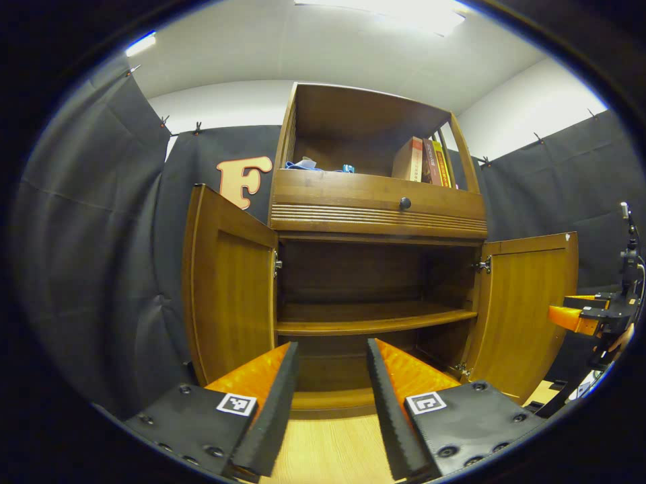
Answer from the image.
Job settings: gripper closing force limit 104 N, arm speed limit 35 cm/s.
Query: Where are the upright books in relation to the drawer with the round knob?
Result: The books stand in the open compartment above the drawer.
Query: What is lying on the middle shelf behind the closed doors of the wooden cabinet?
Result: The doors are open, and that shelf is empty.
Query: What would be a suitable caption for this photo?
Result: A robot gripper faces a wooden cabinet with both lower doors open.
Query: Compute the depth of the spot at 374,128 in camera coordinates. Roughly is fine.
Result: Approximately 29 inches
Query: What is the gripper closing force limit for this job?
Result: 104 N
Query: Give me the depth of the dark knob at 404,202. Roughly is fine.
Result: Approximately 17 inches
